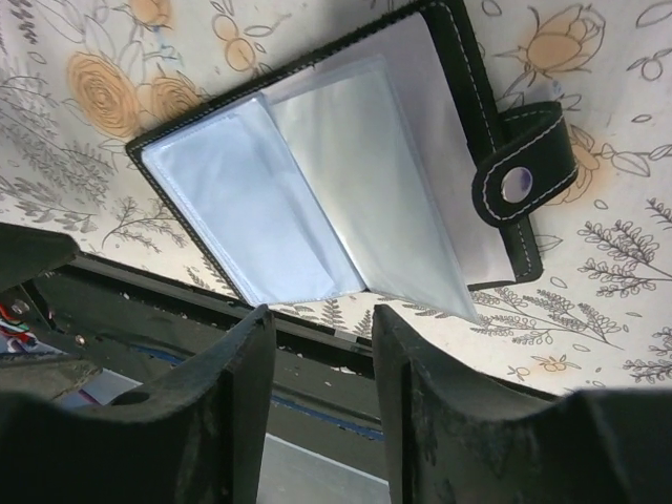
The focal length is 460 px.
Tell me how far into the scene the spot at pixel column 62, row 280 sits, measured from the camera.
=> About 13.1 inches
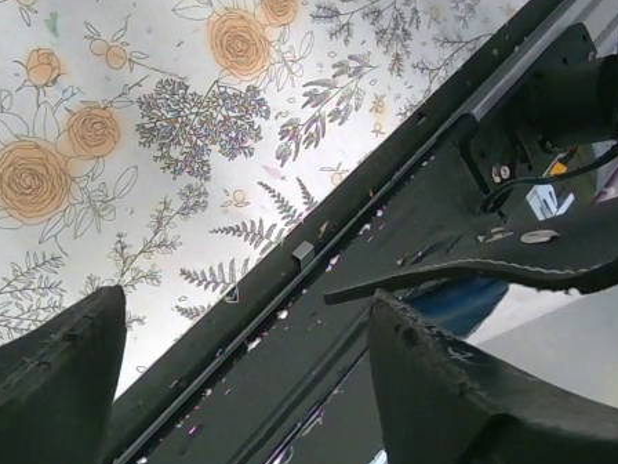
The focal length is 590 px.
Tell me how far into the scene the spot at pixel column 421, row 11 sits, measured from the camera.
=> About 17.3 inches
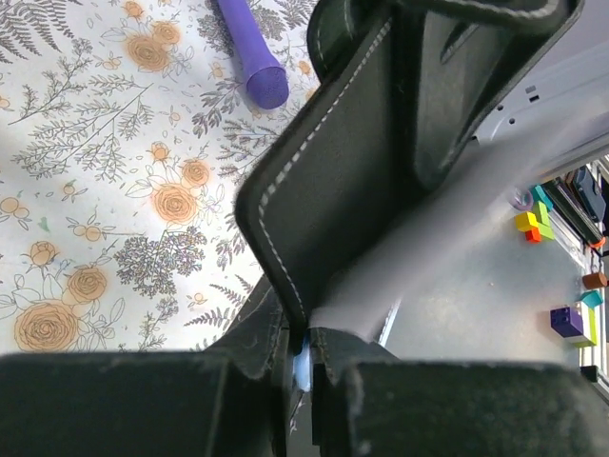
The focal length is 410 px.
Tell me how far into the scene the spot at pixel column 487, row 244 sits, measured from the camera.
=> About 25.5 inches
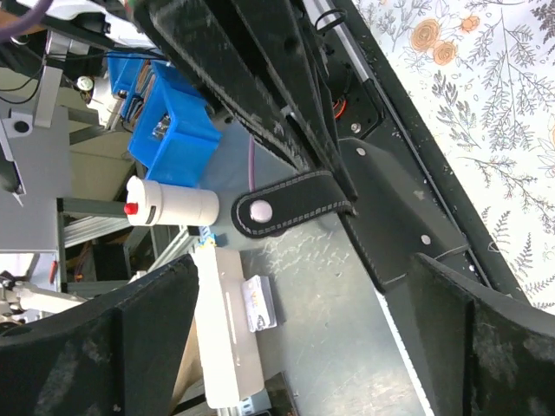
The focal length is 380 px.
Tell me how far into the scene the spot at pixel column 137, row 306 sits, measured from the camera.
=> About 3.9 inches
